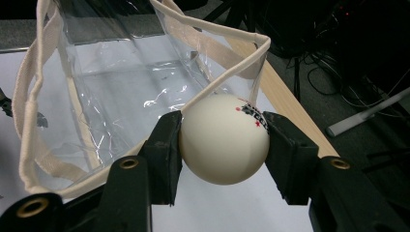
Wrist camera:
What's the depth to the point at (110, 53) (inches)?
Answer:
15.4
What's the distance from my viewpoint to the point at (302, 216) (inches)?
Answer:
13.1
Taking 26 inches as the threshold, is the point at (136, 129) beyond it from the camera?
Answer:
no
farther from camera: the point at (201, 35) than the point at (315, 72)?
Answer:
no
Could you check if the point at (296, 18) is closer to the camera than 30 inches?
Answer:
no
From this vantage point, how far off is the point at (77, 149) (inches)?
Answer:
11.7
